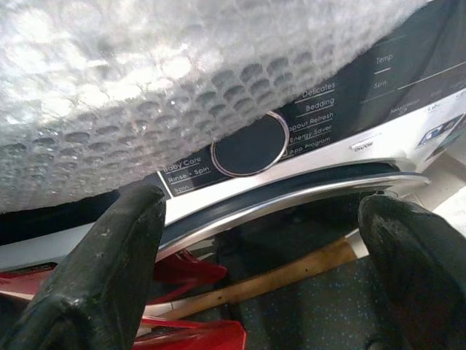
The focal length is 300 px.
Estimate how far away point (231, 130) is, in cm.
13.0
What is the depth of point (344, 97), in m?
0.193
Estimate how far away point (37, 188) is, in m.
0.133
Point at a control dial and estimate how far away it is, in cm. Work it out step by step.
Pixel: (250, 151)
Edge pixels: (218, 168), (288, 129)
Apparent size = sqrt((288 - 218)^2 + (168 - 129)^2) = 80 px
Actual size: about 5.4 cm
Distance = focal length * actual size / apparent size = 300 * 5.4 / 80 = 20.2 cm
